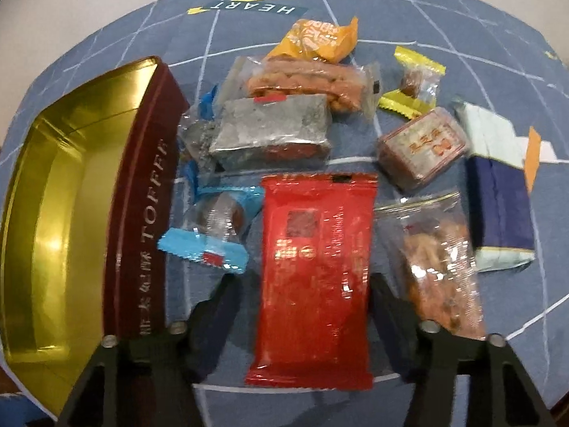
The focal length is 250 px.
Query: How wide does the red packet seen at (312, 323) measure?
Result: 5 cm
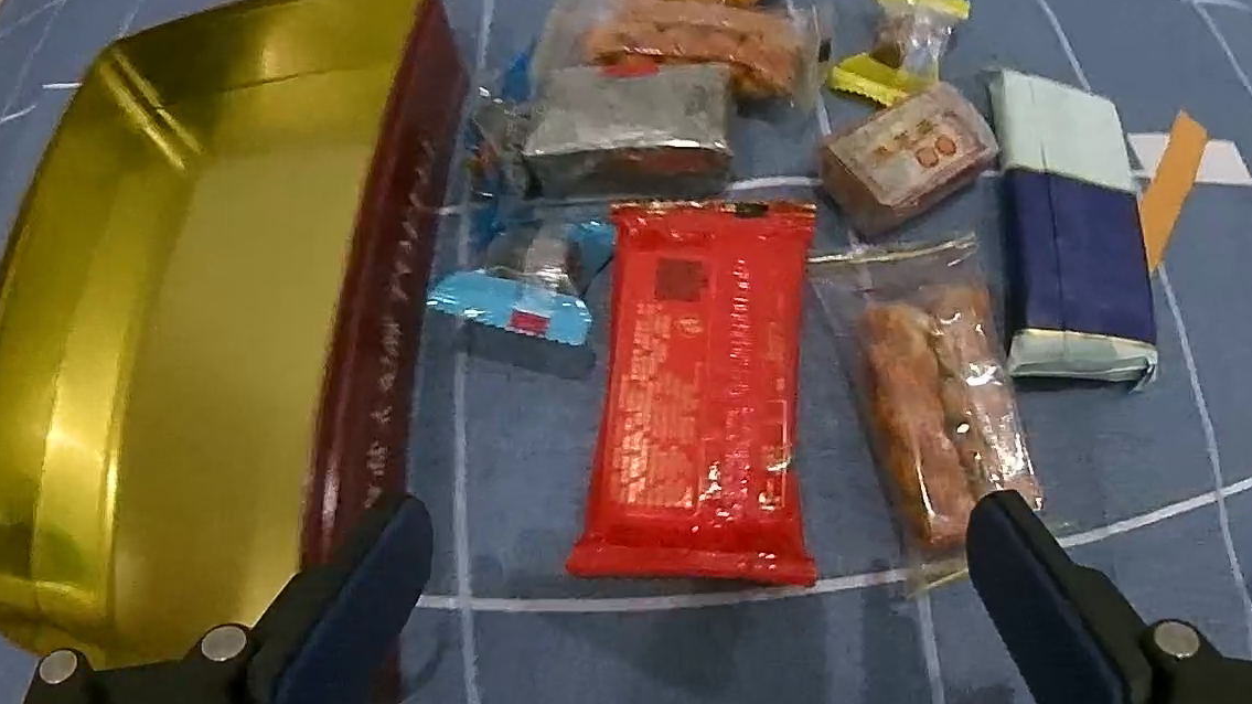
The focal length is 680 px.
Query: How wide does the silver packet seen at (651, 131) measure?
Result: 4 cm
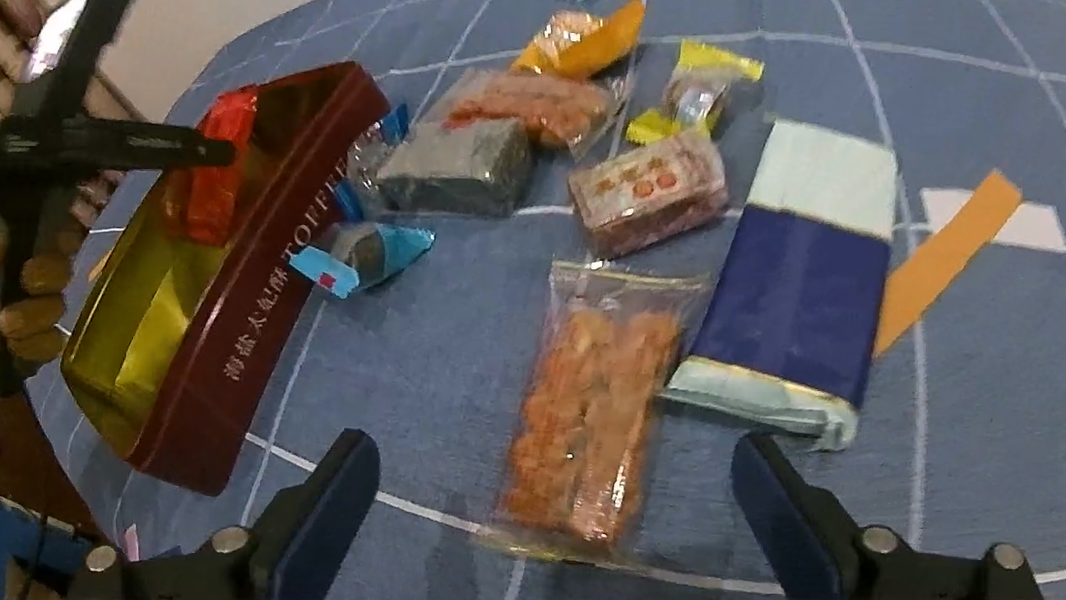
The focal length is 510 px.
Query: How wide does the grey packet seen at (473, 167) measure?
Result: 4 cm
